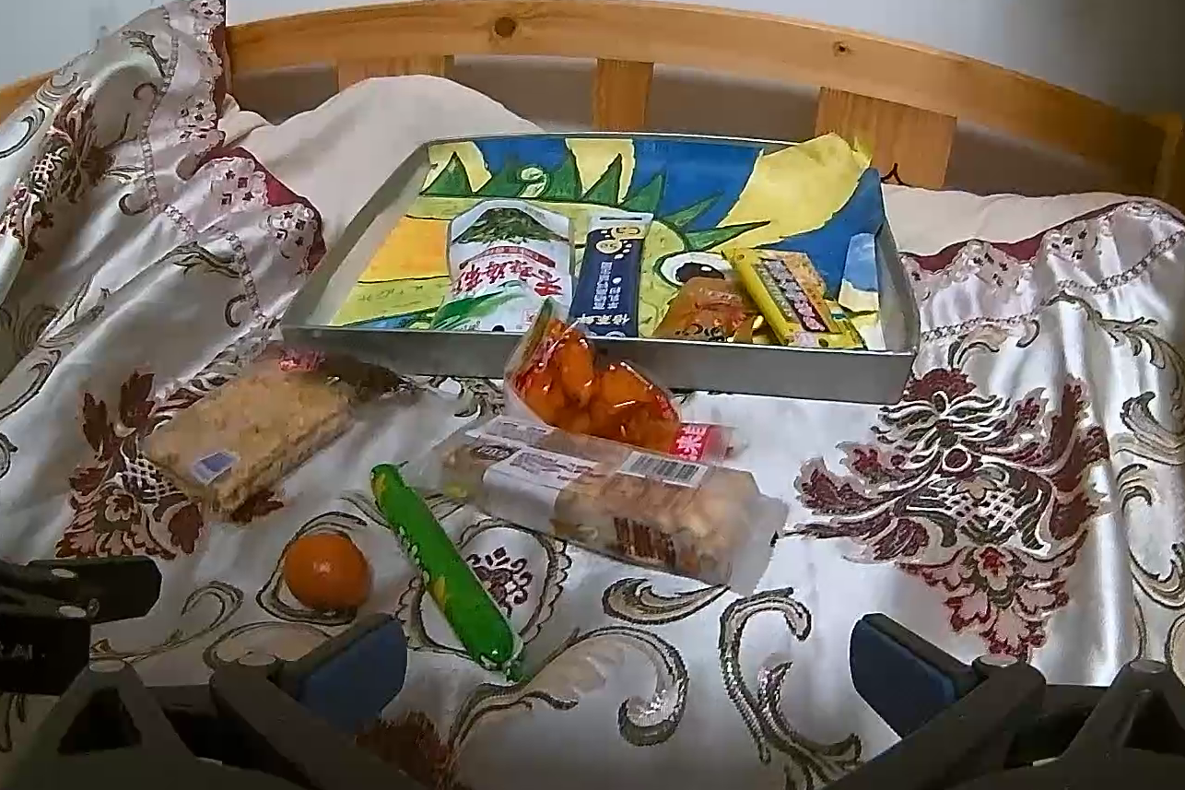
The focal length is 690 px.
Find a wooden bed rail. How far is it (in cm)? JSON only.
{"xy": [888, 95], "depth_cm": 48.0}
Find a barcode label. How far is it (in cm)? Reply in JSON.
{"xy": [638, 465], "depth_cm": 26.0}
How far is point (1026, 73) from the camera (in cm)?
48.8
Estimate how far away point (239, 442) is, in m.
0.290
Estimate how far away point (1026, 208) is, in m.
0.431
